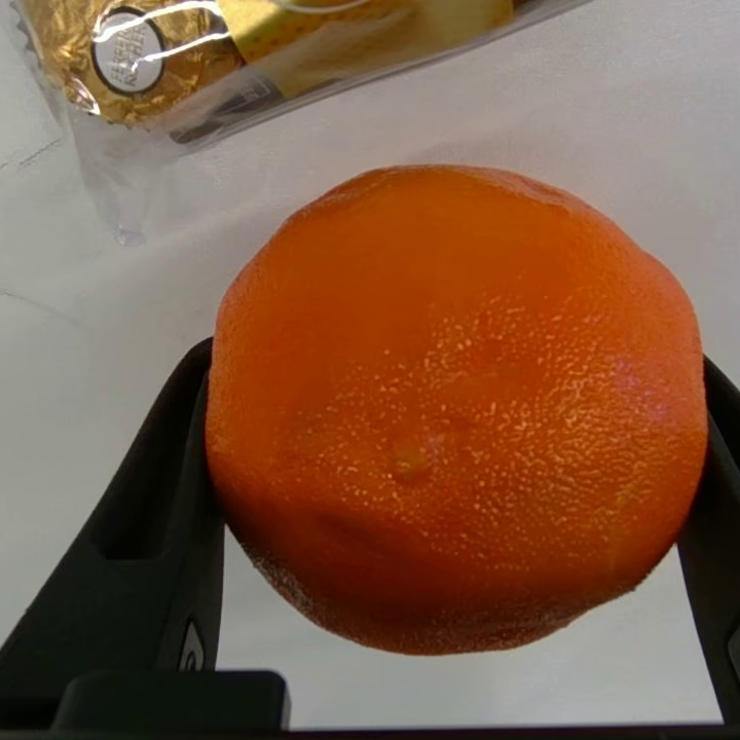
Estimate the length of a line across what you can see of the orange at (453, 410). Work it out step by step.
Physical span ~ 6.4 cm
Endpoints: (206, 410), (706, 410)
Span in pixels = 706 - 206 = 500 px
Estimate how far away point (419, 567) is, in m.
0.073
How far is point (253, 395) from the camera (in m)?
0.080
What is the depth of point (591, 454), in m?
0.072
